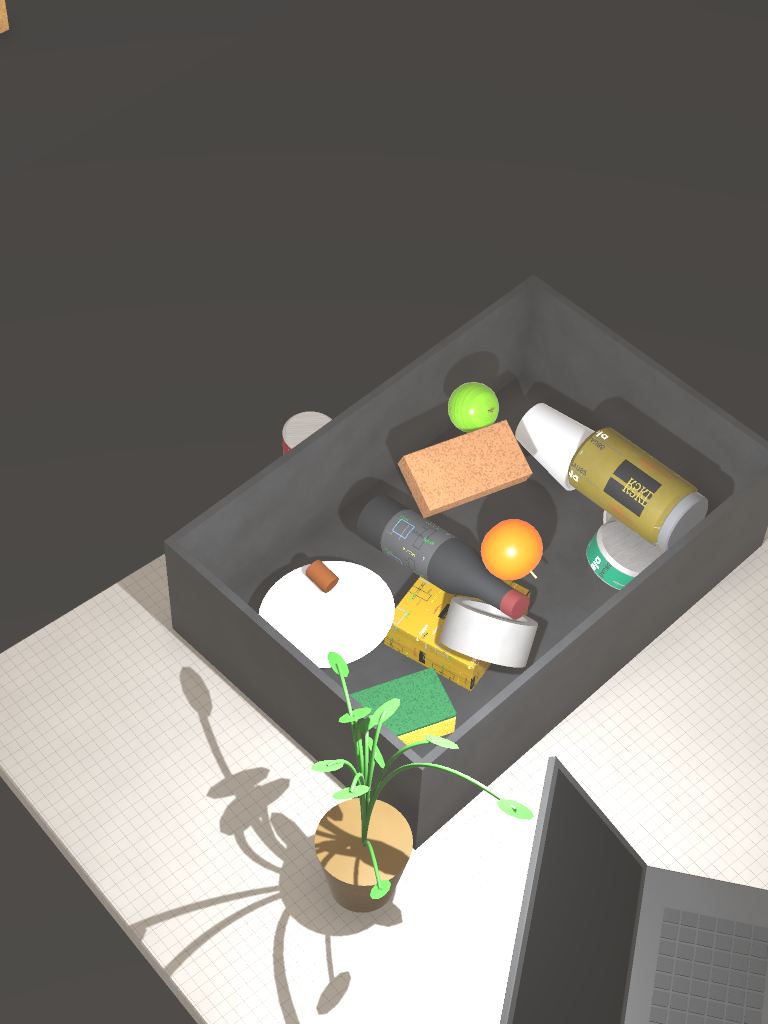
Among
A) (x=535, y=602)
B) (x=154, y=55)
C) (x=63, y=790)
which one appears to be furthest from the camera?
(x=154, y=55)

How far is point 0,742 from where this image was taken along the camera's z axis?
2.19 metres

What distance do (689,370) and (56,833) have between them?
6.274 feet

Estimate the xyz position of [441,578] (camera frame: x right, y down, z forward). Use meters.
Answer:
(0.065, 0.075, 2.214)

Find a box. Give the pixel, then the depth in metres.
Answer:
(464, 468), 2.276 metres

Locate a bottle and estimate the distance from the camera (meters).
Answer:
(435,555), 2.220 meters

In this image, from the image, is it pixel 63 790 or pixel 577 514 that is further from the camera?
pixel 577 514

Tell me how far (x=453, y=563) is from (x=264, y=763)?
30.7cm

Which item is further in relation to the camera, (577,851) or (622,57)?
(622,57)

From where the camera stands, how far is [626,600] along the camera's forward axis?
213.9 cm

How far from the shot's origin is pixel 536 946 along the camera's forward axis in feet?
6.14

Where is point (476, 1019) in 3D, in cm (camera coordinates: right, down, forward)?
(9.5, 51.9, 200.6)

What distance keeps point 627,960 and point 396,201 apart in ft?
7.25

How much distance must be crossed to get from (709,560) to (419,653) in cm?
35.3

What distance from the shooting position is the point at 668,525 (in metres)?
2.23

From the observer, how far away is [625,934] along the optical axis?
80.03 inches

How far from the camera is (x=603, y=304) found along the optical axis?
3778 millimetres

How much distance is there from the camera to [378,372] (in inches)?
143.85

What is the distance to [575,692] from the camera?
2.20 metres
